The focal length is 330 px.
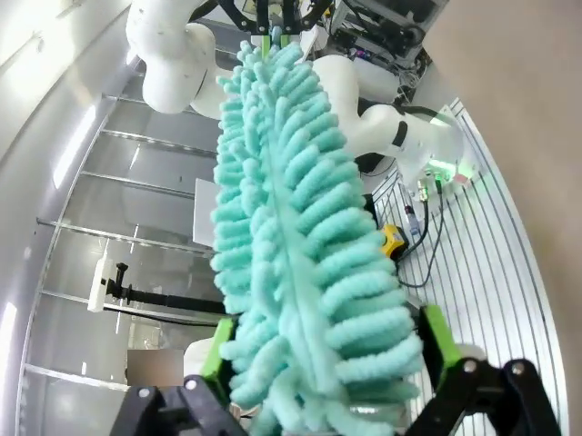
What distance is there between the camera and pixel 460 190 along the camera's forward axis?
1.838 ft

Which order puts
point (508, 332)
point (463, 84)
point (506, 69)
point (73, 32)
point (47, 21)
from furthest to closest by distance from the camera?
point (73, 32) → point (47, 21) → point (463, 84) → point (506, 69) → point (508, 332)

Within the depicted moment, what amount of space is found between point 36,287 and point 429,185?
2667 millimetres

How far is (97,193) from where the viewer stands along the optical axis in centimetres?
254.8

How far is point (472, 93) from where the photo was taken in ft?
1.78

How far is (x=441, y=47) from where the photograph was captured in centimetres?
64.3

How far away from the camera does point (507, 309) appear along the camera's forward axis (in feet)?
1.34

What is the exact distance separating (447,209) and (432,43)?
43.6 cm

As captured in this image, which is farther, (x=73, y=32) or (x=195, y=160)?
(x=195, y=160)

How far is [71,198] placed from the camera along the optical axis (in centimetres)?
242.9

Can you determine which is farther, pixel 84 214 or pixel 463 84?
pixel 84 214

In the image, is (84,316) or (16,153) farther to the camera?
(84,316)

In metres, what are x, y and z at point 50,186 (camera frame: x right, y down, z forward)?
(-1.858, -0.328, 2.154)

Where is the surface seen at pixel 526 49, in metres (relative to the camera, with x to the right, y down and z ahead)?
(0.422, -0.313, 0.406)

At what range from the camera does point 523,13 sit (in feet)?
1.30

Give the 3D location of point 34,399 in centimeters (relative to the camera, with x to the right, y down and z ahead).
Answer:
(-186.8, 127.4, 169.7)

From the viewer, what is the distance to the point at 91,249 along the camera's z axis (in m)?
2.33

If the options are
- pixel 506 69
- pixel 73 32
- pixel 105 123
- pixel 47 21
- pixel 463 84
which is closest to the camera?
pixel 506 69

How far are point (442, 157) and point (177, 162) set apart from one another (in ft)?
8.98

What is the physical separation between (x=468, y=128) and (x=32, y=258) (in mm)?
2688

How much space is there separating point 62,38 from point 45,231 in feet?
5.05

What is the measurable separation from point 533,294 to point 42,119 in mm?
2791

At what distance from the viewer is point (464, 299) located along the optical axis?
0.50 meters
